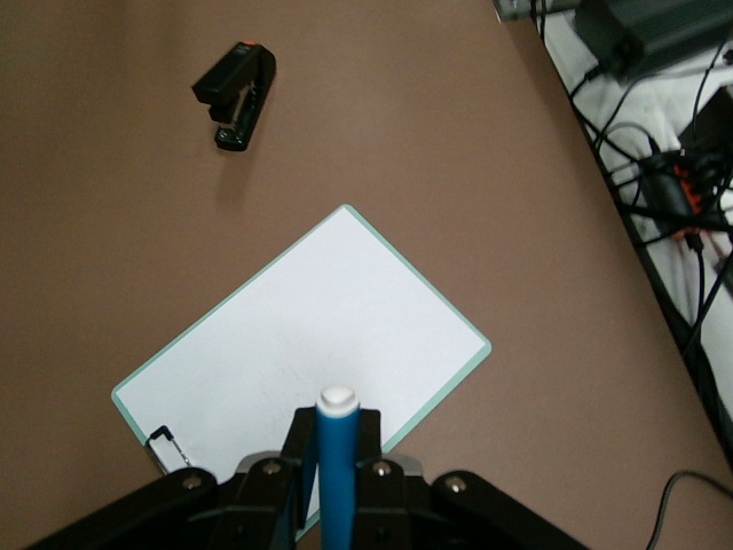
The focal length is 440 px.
camera distance point (408, 144) minus the marker at (337, 457): 0.37 meters
camera distance point (378, 166) minus point (115, 407): 0.09 meters
depth at point (217, 162): 0.52 meters
distance from point (329, 322) to the marker at (337, 457): 0.30 meters
point (254, 189) depth estimate: 0.51 meters
point (627, 205) distance to camera: 0.48 meters
lens-to-point (329, 322) distance: 0.45 meters
